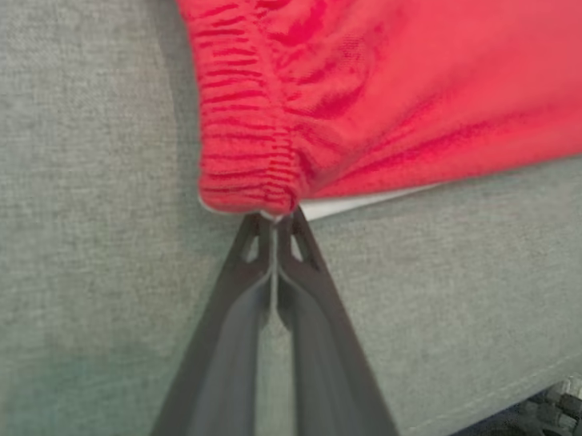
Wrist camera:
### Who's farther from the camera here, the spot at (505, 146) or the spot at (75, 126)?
the spot at (505, 146)

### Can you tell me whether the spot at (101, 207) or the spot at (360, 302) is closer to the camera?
the spot at (101, 207)

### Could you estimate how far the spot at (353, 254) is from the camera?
13.0 cm

